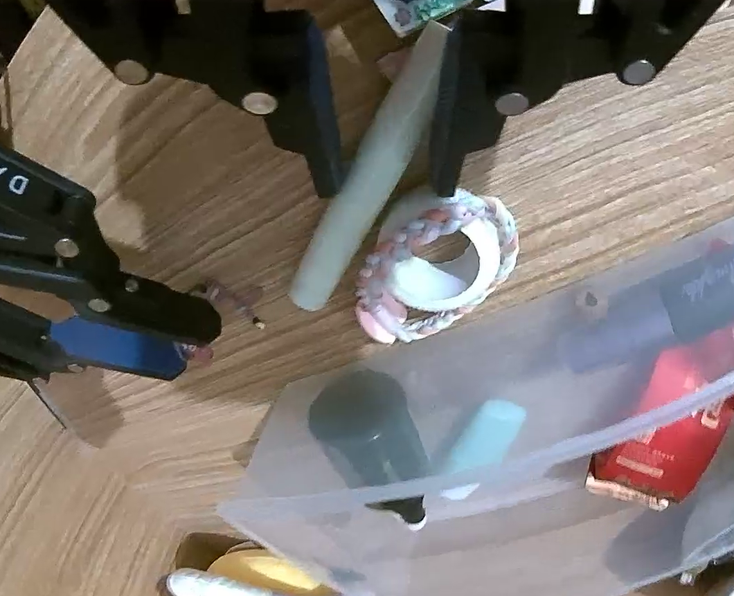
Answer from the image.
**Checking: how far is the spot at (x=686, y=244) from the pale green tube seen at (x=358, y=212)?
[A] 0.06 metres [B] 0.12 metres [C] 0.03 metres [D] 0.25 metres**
B

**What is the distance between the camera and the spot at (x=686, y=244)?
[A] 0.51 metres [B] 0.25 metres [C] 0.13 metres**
C

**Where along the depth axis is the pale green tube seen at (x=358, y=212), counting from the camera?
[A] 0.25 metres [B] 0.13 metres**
B

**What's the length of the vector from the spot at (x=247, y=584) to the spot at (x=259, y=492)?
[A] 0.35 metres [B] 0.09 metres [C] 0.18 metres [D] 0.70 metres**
C

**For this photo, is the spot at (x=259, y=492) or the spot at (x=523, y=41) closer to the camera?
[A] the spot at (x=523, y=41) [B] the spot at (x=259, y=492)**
A

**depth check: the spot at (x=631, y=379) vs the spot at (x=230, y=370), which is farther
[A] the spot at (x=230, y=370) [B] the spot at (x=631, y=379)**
A

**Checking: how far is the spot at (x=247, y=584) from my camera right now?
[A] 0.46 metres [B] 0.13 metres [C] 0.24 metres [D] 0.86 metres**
C

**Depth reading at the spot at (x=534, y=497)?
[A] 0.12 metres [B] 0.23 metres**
B

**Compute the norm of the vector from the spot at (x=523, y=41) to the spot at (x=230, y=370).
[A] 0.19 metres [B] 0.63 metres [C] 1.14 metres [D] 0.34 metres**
A

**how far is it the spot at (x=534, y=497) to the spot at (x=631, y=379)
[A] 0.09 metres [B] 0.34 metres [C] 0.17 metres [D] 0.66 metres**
C

